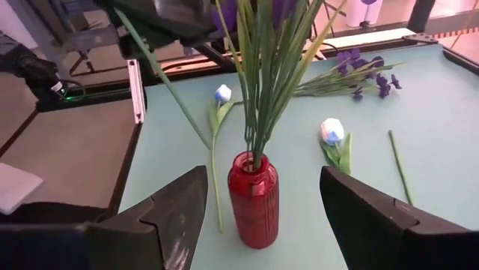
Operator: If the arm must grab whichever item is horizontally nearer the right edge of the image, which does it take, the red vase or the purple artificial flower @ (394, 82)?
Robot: the purple artificial flower
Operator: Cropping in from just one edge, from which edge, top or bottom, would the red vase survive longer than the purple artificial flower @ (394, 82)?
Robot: top
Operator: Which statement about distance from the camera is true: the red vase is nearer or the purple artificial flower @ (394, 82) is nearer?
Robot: the red vase is nearer
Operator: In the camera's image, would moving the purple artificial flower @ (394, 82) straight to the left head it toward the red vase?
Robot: yes
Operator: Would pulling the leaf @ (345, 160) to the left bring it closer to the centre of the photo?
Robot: yes
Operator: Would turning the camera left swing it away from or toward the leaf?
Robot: away from
